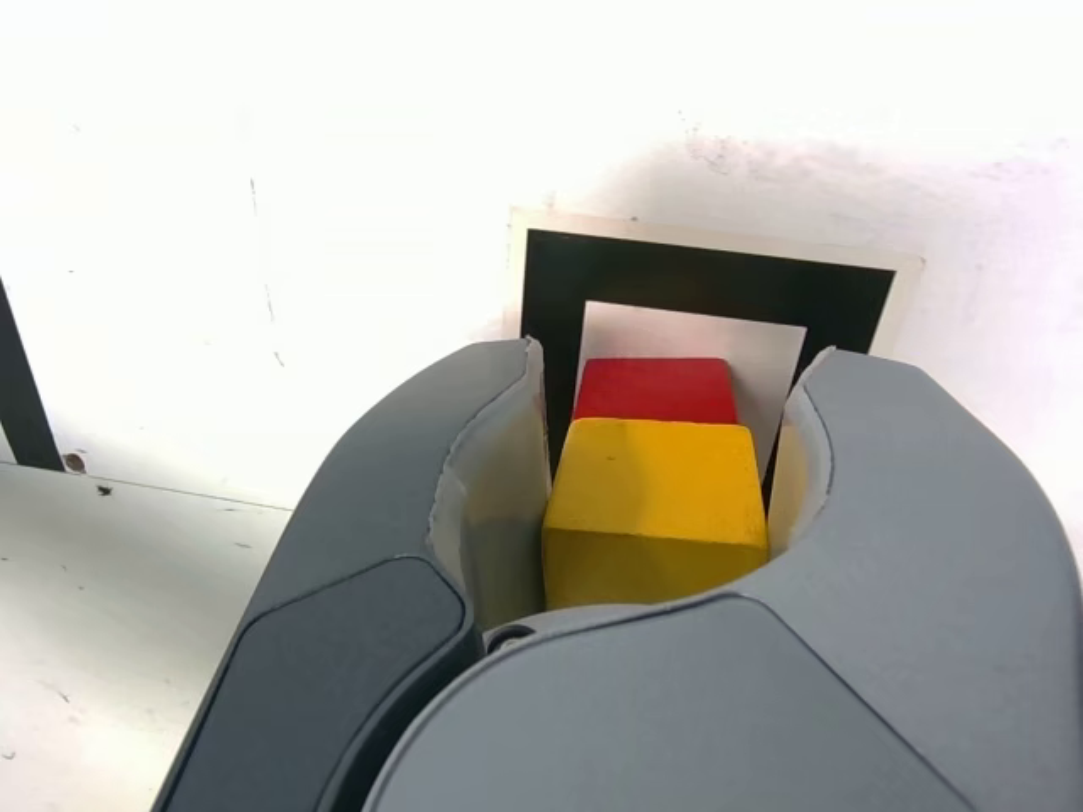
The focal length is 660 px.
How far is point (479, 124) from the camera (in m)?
0.167
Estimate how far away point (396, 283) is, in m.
0.190
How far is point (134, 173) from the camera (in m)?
0.187
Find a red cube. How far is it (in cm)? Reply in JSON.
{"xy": [682, 389], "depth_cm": 17.1}
